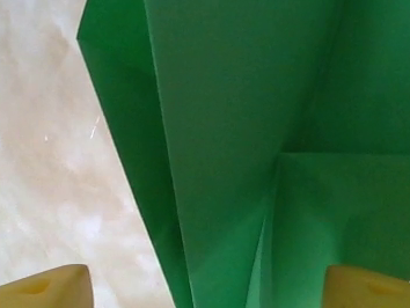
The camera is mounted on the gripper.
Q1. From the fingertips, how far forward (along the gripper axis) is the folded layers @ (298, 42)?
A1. Estimated 1.8 centimetres.

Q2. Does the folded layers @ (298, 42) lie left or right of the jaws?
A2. The folded layers @ (298, 42)? right.

